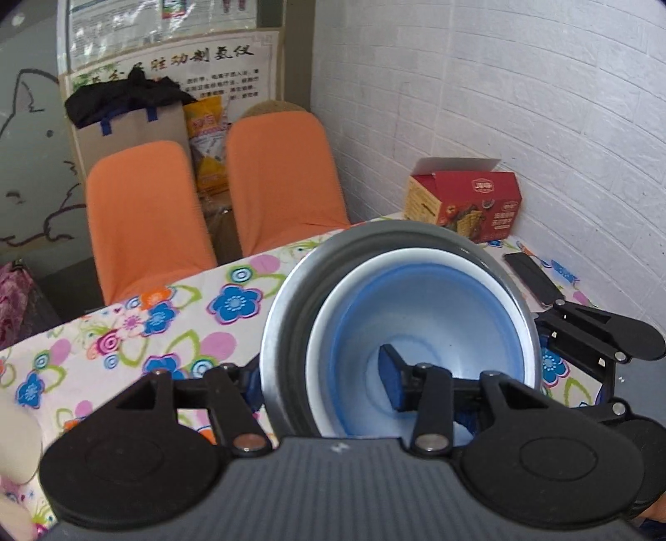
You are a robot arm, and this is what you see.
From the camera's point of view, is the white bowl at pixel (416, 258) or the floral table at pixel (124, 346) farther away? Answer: floral table
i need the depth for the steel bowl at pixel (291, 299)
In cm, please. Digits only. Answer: 13.0
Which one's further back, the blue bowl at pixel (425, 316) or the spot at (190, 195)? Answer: spot at (190, 195)
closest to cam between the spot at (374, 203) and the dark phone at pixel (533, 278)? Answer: dark phone at pixel (533, 278)
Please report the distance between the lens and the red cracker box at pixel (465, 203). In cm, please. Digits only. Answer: 54.1
